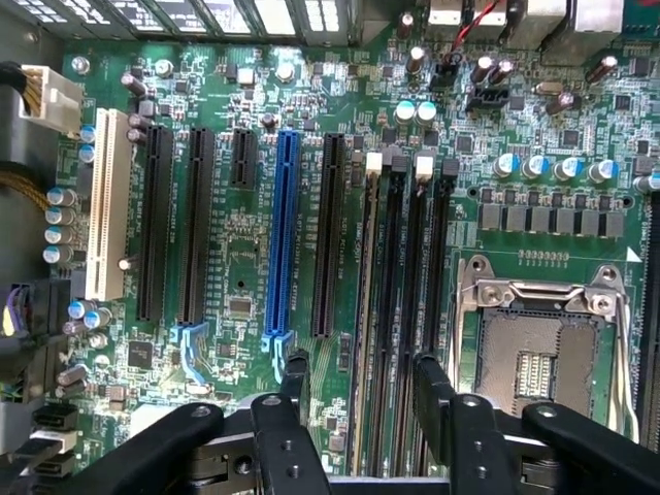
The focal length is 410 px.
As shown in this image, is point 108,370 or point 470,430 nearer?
point 470,430

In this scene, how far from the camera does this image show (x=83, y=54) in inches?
7.60

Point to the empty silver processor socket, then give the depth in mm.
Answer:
[541, 345], 176 mm

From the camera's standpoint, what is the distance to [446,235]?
0.178 m

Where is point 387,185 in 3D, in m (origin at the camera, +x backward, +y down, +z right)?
(-0.180, -0.030, 0.026)

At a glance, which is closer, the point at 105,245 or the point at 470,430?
the point at 470,430

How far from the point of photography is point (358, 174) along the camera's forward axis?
184mm

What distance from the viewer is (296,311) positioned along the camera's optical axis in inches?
7.35

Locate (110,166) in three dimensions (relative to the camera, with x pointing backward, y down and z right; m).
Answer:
(-0.178, -0.038, -0.096)

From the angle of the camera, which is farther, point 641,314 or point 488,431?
point 641,314

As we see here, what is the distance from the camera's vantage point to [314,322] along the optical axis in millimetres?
181

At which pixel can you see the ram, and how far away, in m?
(365, 310), 0.181 m

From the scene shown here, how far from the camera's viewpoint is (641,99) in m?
0.175

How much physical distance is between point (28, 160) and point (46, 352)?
8.9cm

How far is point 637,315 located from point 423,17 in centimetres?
16.0

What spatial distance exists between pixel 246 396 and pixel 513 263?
13.5 cm

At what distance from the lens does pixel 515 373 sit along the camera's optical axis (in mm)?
177

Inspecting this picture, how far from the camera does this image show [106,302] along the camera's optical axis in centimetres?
19.4

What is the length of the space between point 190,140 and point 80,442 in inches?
6.11
